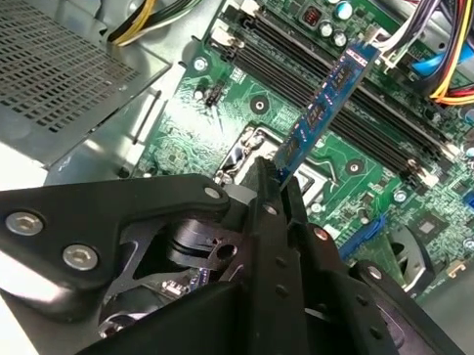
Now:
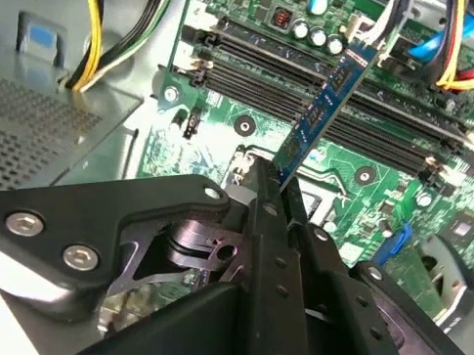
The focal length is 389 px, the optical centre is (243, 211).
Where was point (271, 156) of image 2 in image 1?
[277, 136]
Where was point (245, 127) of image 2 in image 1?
[260, 106]
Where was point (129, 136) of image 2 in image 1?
[151, 96]
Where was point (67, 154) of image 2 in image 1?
[115, 96]
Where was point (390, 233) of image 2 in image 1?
[367, 220]
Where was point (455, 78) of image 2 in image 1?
[446, 94]
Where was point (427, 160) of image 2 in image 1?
[409, 162]
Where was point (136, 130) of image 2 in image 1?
[159, 91]
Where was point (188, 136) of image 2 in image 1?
[209, 104]
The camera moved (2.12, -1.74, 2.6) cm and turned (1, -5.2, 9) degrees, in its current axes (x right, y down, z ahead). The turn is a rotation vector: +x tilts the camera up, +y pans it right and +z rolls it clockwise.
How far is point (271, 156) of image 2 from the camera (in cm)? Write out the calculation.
In image 1: (277, 136)
Lens distortion: small
Without the rotation = (277, 136) rotated by (-1, 5.2, -9) degrees = (301, 135)
Disparity in x = 301 - 271 = 30 px
Pixels from centre = 301 - 243 = 58 px
Depth = (focal length · move right - pixels from centre · move ahead) / disparity = (389 · 2.12 - 58 · 2.6) / 30 = (824.68 - 150.8) / 30 = 673.88 / 30 = 22.5 cm
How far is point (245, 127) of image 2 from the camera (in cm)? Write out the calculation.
In image 1: (260, 106)
Lens distortion: small
Without the rotation = (260, 106) rotated by (-1, 5.2, -9) degrees = (279, 108)
Disparity in x = 279 - 245 = 34 px
Pixels from centre = 279 - 243 = 36 px
Depth = (focal length · move right - pixels from centre · move ahead) / disparity = (389 · 2.12 - 36 · 2.6) / 34 = (824.68 - 93.6) / 34 = 731.08 / 34 = 21.5 cm
